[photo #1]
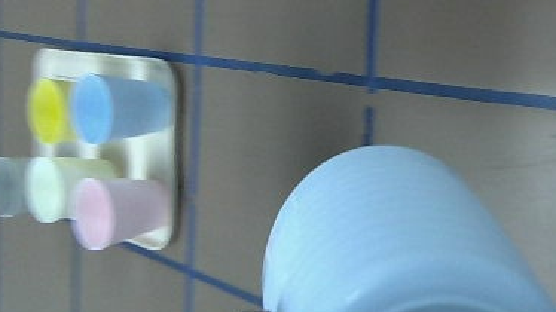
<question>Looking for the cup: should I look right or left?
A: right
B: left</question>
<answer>B</answer>
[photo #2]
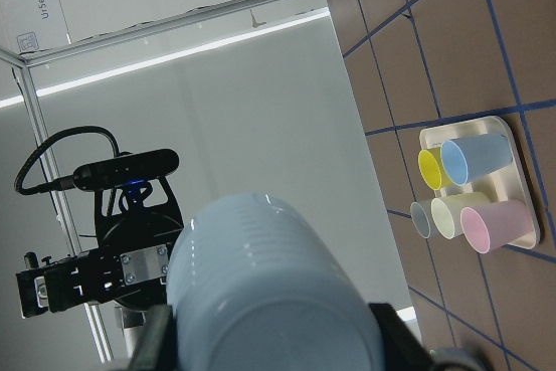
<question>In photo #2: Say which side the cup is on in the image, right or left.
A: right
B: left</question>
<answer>A</answer>
